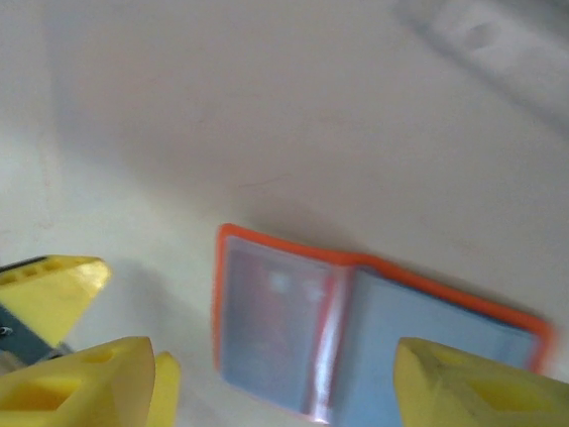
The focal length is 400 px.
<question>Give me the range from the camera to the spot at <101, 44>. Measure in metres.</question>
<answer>I'd estimate 0.267 metres.</answer>
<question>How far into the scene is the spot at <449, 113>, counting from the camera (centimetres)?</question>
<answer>14.5 centimetres, roughly.</answer>
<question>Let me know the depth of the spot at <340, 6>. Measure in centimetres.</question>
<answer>16.0 centimetres from the camera.</answer>
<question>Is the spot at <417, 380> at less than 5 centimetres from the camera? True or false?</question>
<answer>false</answer>
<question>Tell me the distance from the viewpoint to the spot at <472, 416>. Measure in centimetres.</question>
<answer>It's about 6.2 centimetres away.</answer>
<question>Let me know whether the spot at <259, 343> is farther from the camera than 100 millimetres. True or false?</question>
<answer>true</answer>
